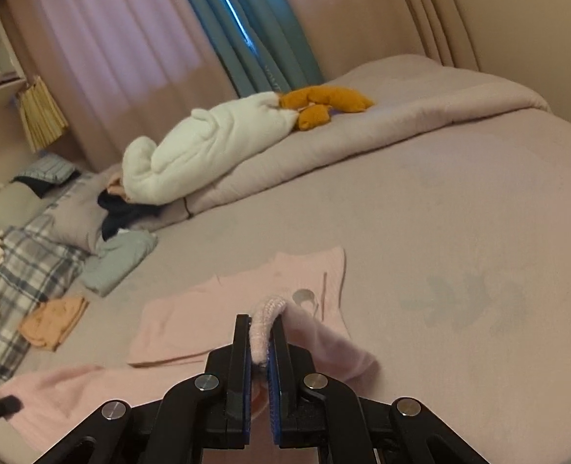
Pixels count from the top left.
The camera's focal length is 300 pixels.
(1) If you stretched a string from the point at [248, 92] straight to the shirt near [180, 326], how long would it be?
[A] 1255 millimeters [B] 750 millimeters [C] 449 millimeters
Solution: [A]
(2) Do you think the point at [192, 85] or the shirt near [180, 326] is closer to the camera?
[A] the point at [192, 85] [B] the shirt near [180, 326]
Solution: [B]
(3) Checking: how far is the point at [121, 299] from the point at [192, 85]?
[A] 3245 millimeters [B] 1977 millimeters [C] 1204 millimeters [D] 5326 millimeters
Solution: [C]
